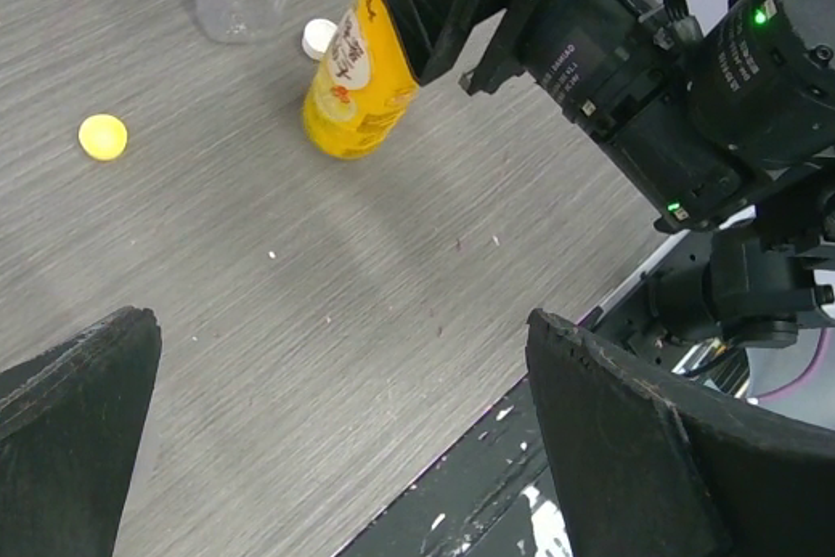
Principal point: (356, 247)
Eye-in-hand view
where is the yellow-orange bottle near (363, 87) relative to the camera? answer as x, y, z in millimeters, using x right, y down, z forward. (5, -103, 408)
